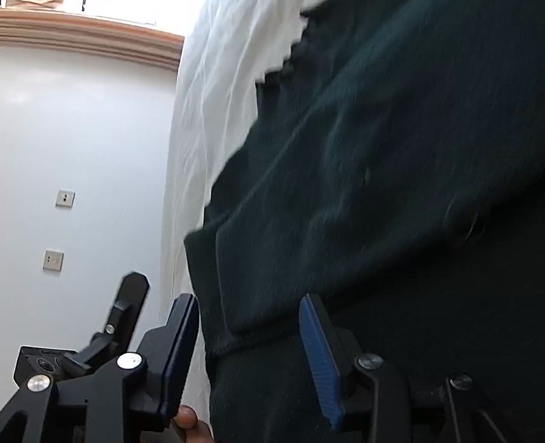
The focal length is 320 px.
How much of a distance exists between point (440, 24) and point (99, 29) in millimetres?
2388

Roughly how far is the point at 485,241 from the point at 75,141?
72.52 inches

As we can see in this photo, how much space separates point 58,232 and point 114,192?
0.359m

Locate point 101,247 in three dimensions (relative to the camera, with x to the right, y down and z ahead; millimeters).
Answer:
(-772, 123, 1281)

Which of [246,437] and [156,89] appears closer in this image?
[246,437]

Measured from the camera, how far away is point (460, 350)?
0.309 feet

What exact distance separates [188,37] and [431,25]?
1143mm

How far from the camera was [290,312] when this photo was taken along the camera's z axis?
0.181m

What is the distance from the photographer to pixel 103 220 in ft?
4.401

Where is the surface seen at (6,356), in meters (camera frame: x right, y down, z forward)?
(-1.057, 0.561, 0.848)

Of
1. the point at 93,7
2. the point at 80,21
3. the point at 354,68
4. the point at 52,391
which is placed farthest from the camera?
the point at 93,7

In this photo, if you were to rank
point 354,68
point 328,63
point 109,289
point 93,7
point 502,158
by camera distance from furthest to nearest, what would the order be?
1. point 93,7
2. point 109,289
3. point 328,63
4. point 354,68
5. point 502,158

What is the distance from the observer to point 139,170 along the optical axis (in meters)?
1.577

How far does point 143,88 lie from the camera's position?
1898 mm

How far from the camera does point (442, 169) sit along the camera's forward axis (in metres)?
0.105

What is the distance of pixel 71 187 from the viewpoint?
1.334 meters

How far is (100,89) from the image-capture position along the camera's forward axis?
67.43 inches

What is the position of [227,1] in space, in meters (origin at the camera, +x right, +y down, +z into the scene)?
(-0.093, -0.496, 0.581)

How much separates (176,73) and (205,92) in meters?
1.902

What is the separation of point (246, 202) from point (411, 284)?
15.2 cm

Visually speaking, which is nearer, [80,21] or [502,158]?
[502,158]

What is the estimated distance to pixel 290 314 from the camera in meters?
0.182

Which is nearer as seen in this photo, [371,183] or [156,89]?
[371,183]
